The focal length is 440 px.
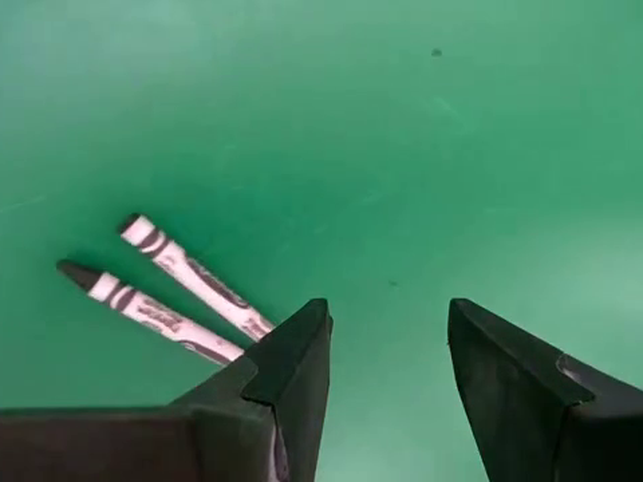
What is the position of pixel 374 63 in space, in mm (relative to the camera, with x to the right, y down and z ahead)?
(20, -66, 161)

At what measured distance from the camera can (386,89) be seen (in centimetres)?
16.6

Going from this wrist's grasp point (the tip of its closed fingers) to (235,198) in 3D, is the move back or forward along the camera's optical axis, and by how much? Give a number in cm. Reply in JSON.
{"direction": "forward", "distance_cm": 4.5}

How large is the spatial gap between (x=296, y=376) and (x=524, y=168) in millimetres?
177

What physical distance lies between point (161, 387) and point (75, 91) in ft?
0.333

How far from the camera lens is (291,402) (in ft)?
0.215

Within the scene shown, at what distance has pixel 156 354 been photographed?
0.512 ft

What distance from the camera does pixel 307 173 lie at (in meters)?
0.161

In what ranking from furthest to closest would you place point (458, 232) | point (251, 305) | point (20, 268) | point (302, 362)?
point (458, 232) → point (251, 305) → point (20, 268) → point (302, 362)

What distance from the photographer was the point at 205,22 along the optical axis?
0.447 ft

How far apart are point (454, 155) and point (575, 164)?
0.261 feet

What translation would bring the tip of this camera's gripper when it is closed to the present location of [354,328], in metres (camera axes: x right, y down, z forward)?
(-0.003, 0.018, 0.078)

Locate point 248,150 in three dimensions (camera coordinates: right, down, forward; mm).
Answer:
(-25, -31, 151)

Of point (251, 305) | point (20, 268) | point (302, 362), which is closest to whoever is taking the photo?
point (302, 362)

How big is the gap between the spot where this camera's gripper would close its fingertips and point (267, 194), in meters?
0.071

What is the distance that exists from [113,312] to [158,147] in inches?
2.22

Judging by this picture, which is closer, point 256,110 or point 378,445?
point 256,110

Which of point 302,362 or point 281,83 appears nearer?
point 302,362

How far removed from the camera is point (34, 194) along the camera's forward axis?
13.1cm

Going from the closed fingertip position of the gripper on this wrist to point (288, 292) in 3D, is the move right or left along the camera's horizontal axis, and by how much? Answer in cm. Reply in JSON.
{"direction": "left", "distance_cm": 3.0}

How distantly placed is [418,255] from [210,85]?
108 mm

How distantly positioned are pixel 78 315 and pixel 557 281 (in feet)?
0.749

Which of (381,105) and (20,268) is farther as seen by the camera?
(381,105)

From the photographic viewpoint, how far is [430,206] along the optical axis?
187 mm

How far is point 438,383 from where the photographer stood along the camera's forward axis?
215mm

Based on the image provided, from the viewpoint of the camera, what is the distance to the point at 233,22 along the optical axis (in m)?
0.140

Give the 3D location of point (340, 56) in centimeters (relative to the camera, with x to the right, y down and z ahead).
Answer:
(0.7, -6.6, 15.6)
